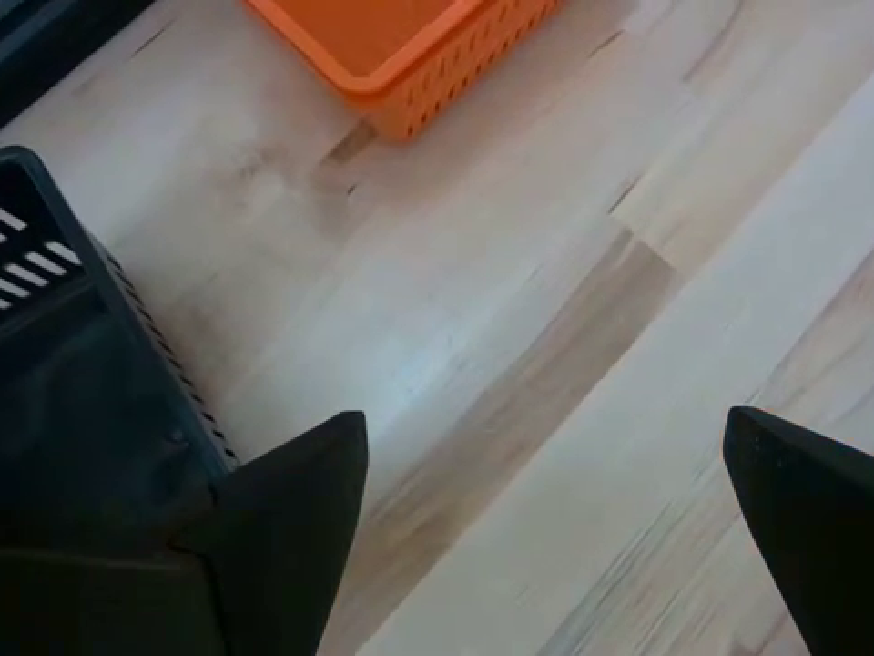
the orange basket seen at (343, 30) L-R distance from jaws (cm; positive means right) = -6.8
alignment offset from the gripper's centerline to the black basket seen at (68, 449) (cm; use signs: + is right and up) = -15.4, -4.8
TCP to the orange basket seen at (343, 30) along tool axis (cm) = 15.4
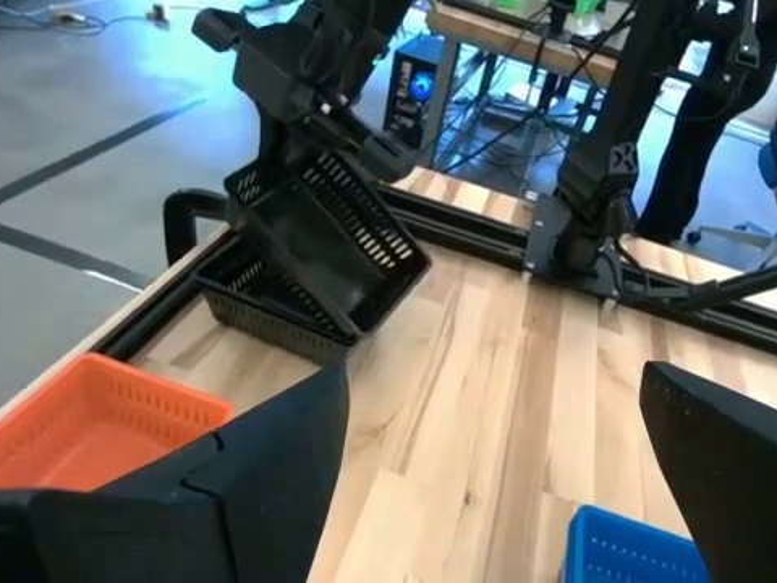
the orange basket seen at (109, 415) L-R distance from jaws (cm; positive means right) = -24.2
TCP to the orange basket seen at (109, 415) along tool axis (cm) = 20.9
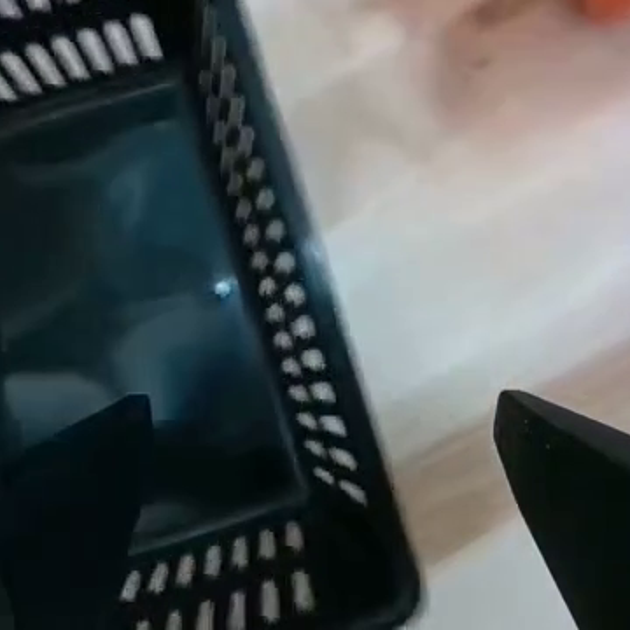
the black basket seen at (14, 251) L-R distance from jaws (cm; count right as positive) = -8.2
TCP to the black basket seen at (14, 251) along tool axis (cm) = 5.9
